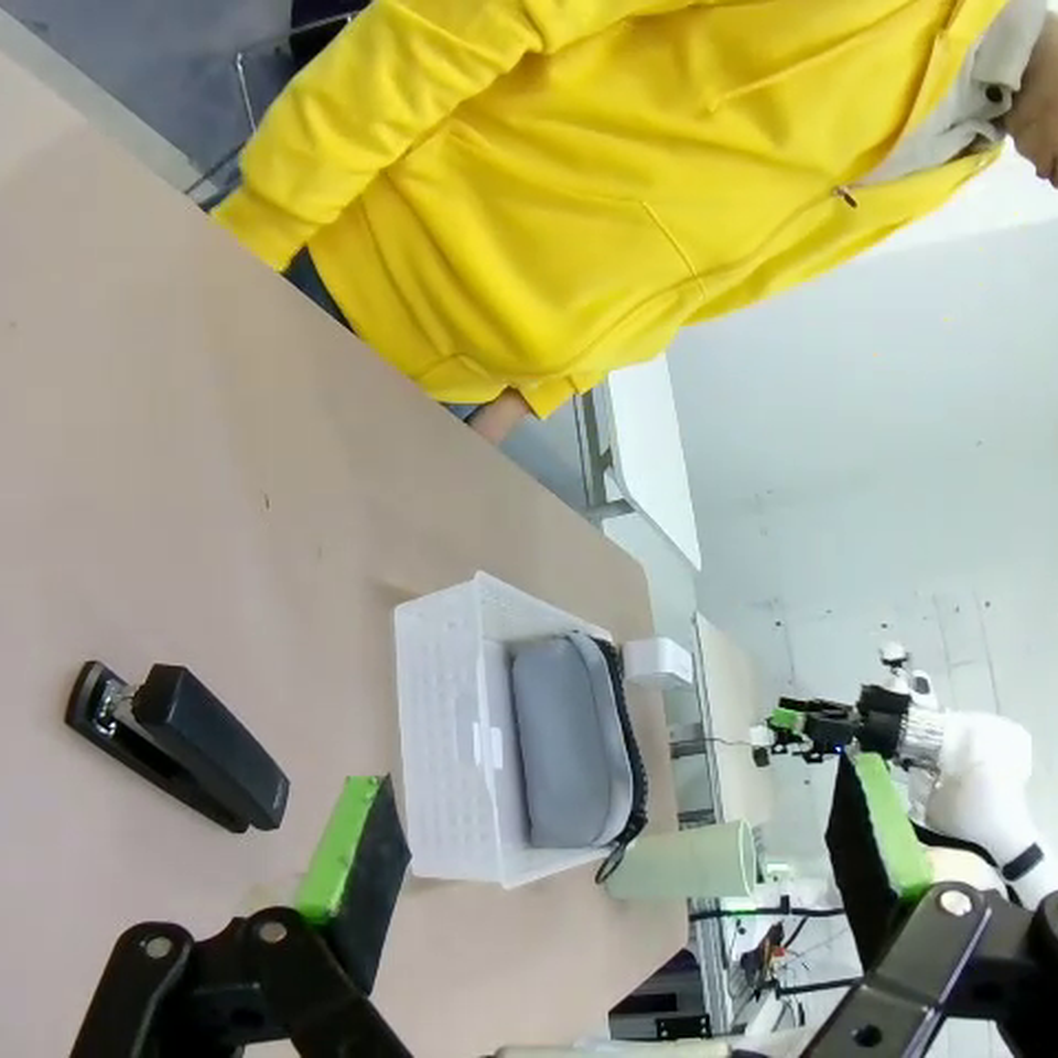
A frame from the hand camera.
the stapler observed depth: 30 cm.
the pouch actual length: 19 cm.
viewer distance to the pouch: 66 cm.
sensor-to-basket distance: 52 cm.
